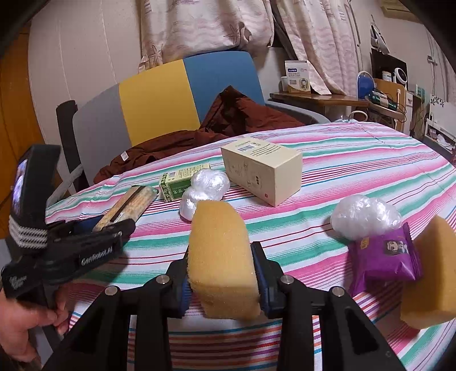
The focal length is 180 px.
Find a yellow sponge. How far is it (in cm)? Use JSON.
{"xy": [221, 269], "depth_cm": 7.9}
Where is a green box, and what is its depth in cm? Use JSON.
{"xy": [174, 183], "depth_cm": 21.8}
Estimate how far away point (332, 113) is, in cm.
75.7
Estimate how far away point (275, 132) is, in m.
0.378
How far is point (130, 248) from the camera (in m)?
0.172
